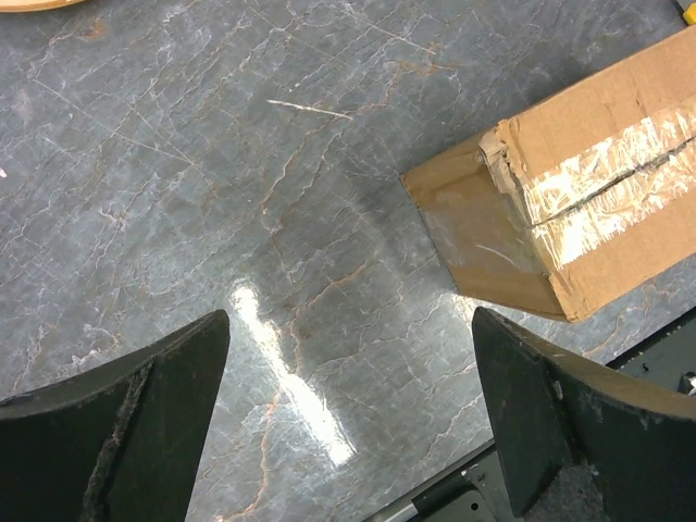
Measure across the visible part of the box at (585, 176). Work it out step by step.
Real size ≈ 11.0 cm
Endpoints: (546, 99), (640, 283)
Apparent size = √((640 - 546)² + (283 - 99)²) = 207 px
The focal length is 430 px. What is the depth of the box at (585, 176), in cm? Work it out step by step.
Depth = focal length × real size / apparent size = 430 × 11.0 / 207 = 22.9 cm
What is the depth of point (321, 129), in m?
0.339
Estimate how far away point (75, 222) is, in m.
0.316
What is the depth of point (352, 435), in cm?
34.5
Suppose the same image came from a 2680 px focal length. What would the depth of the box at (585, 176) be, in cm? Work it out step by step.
Depth = focal length × real size / apparent size = 2680 × 11.0 / 207 = 142.4 cm
